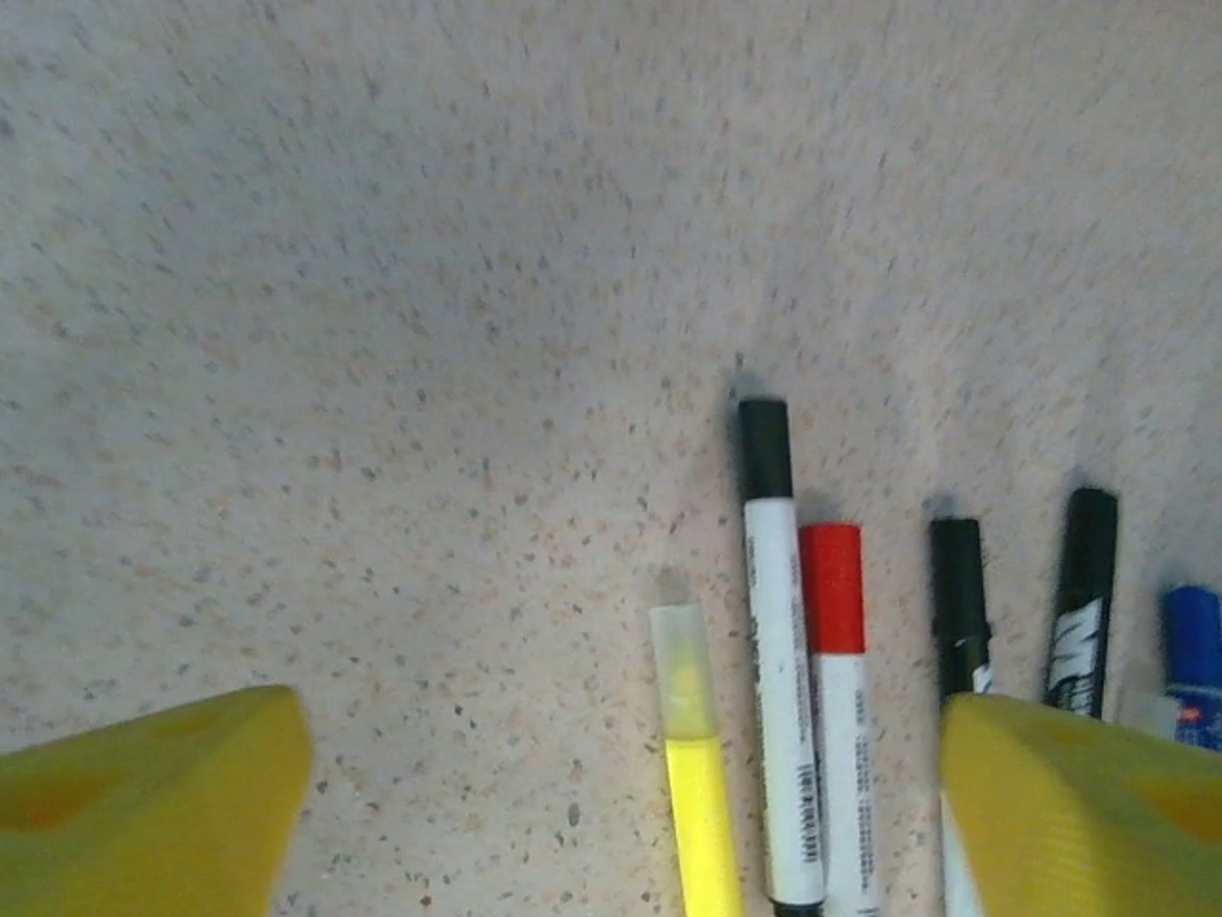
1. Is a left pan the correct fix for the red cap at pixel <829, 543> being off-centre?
no
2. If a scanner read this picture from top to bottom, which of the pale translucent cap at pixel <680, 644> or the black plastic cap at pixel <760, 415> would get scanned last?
the pale translucent cap
